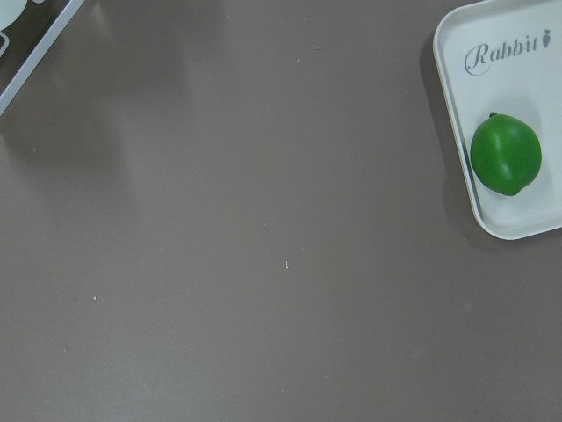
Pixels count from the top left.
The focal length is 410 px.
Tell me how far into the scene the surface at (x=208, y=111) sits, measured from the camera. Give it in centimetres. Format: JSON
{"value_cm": 38.8}

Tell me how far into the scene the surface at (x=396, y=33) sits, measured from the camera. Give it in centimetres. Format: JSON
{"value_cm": 38.6}

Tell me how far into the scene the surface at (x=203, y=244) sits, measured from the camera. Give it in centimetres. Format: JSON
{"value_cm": 39.3}

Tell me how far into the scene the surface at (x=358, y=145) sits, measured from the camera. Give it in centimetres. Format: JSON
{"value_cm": 39.0}

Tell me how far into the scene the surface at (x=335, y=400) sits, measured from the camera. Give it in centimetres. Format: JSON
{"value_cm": 39.8}

